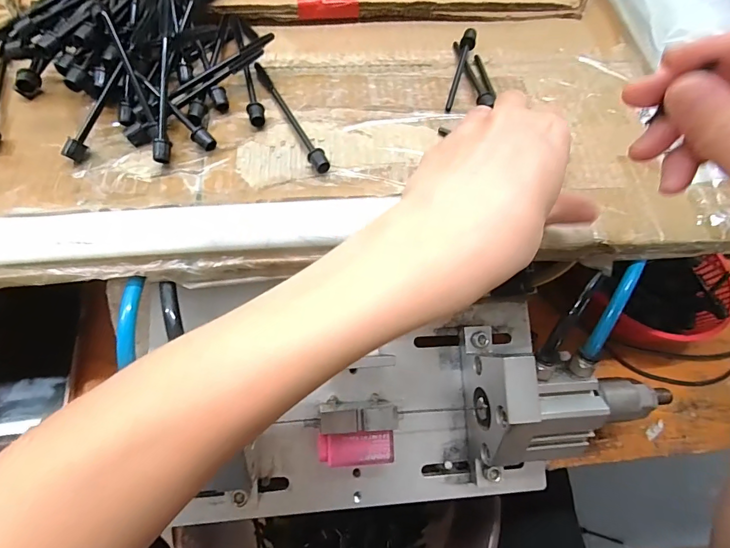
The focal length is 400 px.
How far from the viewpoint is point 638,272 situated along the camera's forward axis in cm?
23.8

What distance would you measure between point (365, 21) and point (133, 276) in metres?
0.247

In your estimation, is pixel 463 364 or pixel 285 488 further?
pixel 463 364

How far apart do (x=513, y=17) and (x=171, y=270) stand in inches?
12.37

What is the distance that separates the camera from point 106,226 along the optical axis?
0.662 feet

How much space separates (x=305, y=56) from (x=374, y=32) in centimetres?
5.8

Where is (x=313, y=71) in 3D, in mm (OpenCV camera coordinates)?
(-36, -142, 277)

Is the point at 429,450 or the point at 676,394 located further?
the point at 676,394

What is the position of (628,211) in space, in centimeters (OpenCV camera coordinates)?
(16.0, -3.8, 23.9)

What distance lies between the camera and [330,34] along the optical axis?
0.296m

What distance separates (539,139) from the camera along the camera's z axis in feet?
0.535

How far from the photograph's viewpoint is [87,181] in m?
0.227

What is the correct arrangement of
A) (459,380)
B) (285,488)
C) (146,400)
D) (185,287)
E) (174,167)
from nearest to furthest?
(146,400) < (185,287) < (174,167) < (285,488) < (459,380)

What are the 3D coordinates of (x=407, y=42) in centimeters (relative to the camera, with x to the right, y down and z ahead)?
(3.2, -17.3, 29.5)

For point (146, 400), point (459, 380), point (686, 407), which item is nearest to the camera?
point (146, 400)

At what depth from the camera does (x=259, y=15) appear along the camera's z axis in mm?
290

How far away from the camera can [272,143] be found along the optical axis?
247mm

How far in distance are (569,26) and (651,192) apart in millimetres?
160

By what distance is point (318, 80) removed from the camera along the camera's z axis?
27.2 centimetres

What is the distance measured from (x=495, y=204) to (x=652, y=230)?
15.6 centimetres

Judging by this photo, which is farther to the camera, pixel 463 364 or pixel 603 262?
pixel 463 364

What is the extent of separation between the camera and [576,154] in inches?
10.09

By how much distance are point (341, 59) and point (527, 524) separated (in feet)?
1.606
